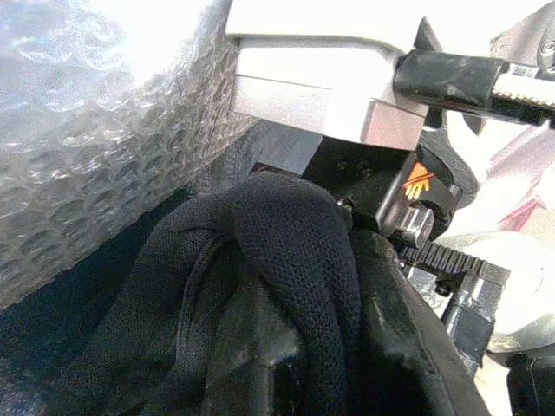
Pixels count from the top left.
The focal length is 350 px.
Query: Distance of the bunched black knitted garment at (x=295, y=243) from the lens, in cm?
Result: 6.3 centimetres
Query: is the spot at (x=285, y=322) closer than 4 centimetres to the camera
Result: no
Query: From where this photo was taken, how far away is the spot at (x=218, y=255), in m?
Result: 0.091 metres
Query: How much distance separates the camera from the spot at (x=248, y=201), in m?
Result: 0.073 metres
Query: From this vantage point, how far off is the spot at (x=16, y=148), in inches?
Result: 2.8 inches
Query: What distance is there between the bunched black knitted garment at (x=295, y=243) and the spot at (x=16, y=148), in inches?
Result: 2.3 inches
